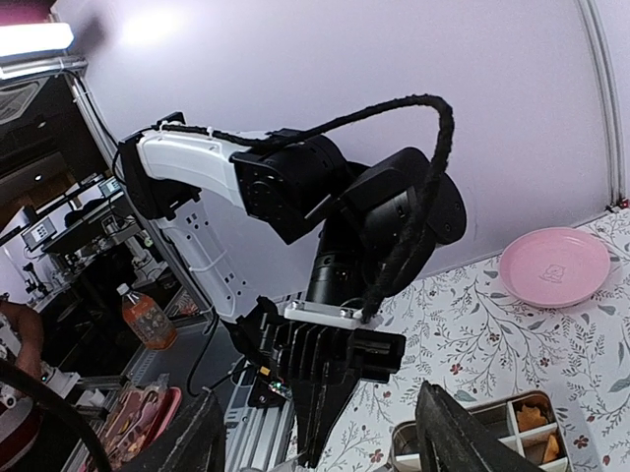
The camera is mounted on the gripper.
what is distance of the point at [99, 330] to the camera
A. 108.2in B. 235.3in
A.
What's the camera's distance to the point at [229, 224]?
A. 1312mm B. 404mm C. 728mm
C.
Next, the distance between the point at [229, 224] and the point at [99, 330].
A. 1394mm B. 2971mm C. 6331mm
B.
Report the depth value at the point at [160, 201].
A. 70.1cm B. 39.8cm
B.
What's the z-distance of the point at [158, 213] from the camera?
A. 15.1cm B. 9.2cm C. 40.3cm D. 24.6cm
C.
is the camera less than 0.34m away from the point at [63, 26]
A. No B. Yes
A.
